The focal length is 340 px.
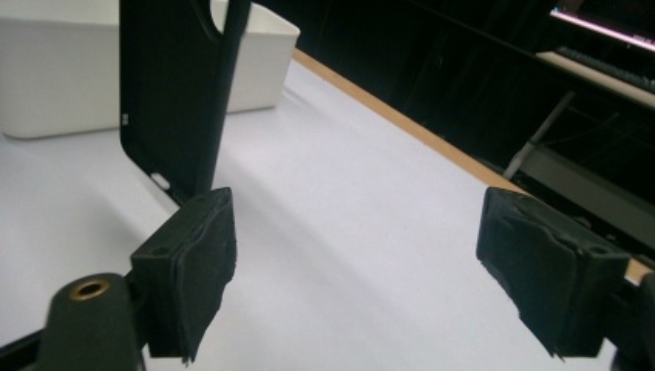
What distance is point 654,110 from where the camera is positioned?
829 mm

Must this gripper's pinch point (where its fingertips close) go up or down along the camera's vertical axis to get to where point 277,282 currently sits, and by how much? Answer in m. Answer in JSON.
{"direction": "down", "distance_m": 0.057}

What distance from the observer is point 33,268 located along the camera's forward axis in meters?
0.189

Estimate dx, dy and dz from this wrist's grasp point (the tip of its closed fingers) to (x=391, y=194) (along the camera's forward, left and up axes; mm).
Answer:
(239, -60, 1)

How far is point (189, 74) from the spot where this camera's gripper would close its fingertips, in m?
0.103

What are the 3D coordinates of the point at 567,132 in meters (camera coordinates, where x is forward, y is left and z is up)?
(1.595, -1.160, 0.261)

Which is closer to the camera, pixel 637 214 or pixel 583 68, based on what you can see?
pixel 583 68

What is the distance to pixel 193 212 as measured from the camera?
0.078 meters

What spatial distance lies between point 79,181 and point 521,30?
2.044 meters

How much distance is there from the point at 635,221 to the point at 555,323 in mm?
1784

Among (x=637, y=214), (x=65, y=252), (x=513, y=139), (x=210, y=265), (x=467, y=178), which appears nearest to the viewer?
(x=210, y=265)

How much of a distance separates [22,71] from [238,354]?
0.238m

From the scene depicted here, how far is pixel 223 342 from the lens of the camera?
18.9 cm

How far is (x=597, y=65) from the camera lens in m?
1.169

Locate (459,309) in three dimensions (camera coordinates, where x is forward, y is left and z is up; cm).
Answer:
(25.7, -10.3, -9.5)

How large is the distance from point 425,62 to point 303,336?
1474 mm

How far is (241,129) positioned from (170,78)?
19.7 centimetres

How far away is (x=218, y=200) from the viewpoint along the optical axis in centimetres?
8.5

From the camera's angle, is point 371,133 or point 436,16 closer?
point 371,133

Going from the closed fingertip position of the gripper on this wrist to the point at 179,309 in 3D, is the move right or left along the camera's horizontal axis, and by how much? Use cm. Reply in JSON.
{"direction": "left", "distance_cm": 3.7}

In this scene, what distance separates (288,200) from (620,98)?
1.003 meters

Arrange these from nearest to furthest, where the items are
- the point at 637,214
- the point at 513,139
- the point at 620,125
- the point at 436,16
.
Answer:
the point at 436,16
the point at 637,214
the point at 620,125
the point at 513,139

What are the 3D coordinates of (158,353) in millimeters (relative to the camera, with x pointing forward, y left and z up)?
(66, 33, -33)

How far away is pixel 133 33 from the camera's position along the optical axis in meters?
0.177

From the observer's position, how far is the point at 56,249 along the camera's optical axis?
7.94 inches

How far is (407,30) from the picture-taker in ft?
4.714

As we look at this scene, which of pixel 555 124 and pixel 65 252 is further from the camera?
pixel 555 124
